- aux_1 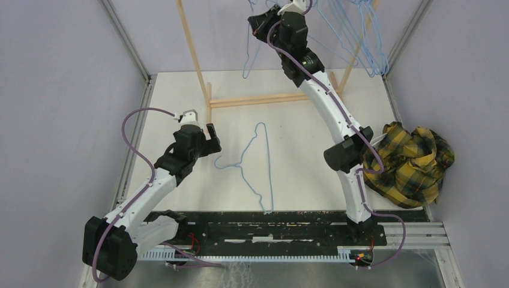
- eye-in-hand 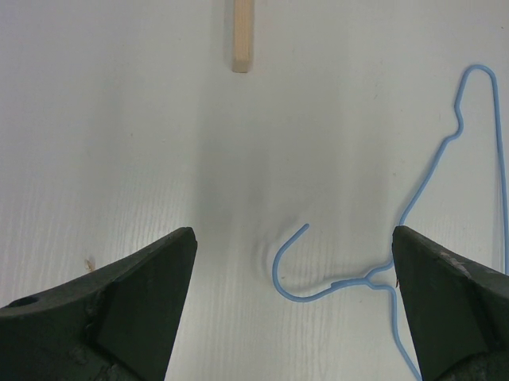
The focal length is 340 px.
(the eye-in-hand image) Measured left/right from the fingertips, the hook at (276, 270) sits 1.4cm to the left.
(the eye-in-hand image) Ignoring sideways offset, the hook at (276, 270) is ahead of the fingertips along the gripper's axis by 4.3cm.
